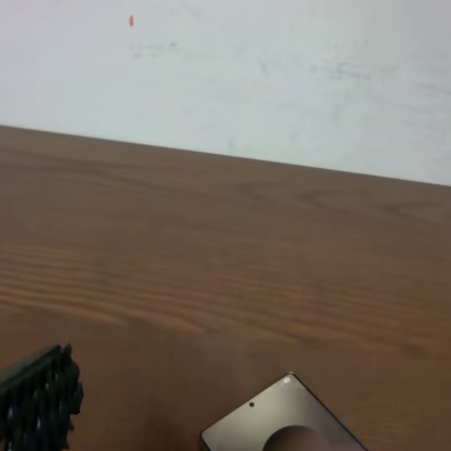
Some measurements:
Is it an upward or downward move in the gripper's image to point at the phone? Down
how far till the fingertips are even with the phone ~10.4 cm
